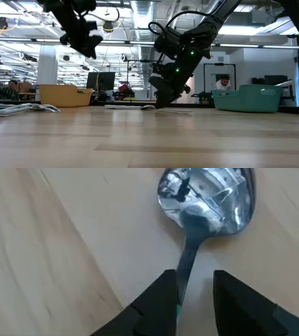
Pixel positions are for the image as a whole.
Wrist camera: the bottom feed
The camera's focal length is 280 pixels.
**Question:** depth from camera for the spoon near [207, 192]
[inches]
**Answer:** 4.0 in

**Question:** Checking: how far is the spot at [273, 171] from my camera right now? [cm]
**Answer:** 11.4 cm

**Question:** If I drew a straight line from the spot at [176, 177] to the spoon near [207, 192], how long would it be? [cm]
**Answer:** 1.3 cm

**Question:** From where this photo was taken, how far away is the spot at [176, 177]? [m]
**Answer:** 0.104 m

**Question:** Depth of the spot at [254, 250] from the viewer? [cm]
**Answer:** 10.8 cm

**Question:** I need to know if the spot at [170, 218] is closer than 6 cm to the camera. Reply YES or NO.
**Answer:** NO

